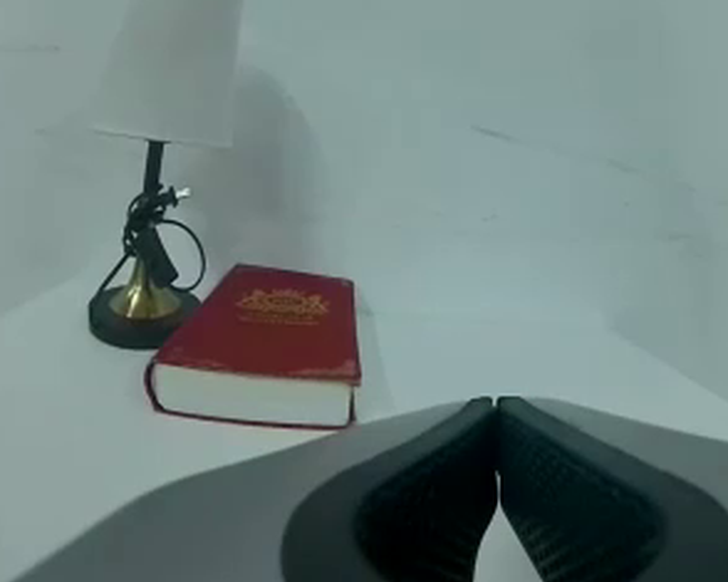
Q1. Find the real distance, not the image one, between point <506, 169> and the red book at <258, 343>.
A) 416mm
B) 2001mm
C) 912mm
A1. A) 416mm

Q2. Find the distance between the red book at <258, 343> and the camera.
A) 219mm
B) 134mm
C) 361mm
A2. C) 361mm

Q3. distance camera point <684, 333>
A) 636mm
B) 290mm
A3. A) 636mm

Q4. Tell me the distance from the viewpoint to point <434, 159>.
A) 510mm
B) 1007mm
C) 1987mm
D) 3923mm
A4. A) 510mm

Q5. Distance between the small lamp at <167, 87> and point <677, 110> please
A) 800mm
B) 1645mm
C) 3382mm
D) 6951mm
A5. A) 800mm

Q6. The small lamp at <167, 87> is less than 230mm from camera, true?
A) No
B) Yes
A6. A) No

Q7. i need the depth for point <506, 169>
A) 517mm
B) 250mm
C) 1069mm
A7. A) 517mm

